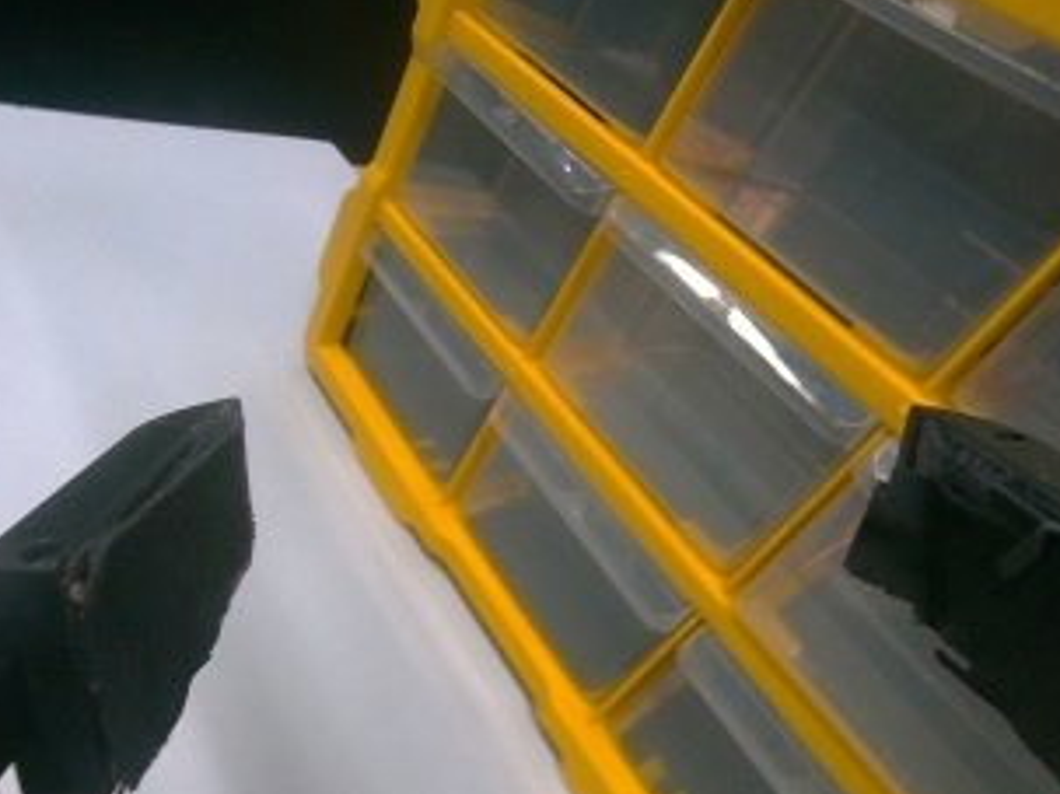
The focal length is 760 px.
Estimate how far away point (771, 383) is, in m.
0.23
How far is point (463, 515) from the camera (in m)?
0.37
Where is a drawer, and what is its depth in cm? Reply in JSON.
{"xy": [904, 145], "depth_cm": 20.9}
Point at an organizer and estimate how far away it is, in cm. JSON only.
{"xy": [753, 211], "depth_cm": 24.3}
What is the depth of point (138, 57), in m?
0.55
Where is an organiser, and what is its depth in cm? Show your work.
Pixel: (599, 599)
Opposite edges: (485, 459), (642, 656)
Span in the image = √((642 - 485)² + (656 - 459)²) = 252 px
Actual span ≈ 10.9 cm
Distance from the camera = focal length × actual span / span in the image = 760 × 10.9 / 252 = 32.9 cm
